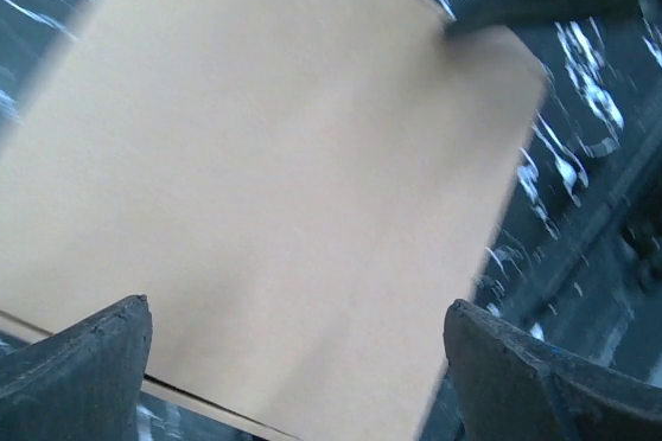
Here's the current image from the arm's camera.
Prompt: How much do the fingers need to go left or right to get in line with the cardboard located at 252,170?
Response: Maybe 1.0 in left.

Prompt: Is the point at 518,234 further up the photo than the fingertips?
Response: Yes.

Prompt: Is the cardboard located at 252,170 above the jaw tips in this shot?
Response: Yes.

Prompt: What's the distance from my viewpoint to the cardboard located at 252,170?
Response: Roughly 10.8 in from the viewpoint.

